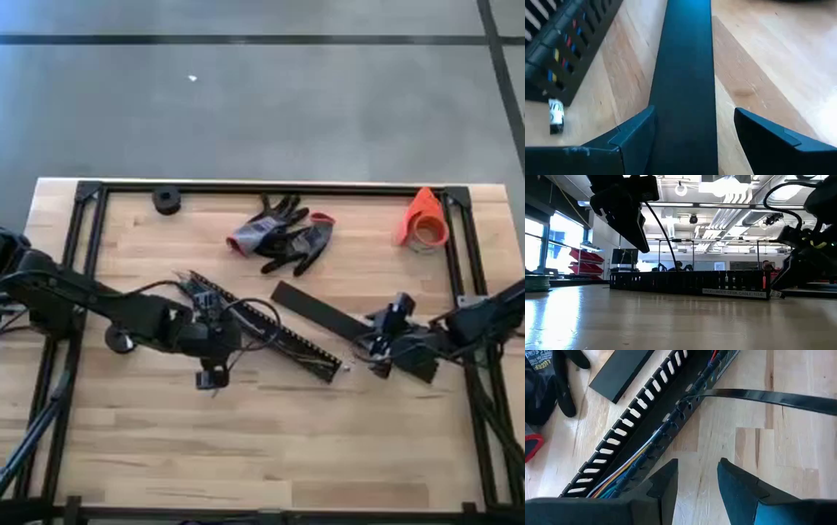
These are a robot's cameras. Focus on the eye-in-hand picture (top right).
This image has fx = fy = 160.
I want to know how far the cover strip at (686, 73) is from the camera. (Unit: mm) About 125mm
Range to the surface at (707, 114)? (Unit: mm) About 108mm
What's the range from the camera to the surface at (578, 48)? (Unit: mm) About 121mm
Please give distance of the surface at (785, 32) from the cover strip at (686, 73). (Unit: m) About 0.13m
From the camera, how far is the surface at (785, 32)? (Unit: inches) About 7in
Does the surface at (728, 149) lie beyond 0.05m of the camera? Yes
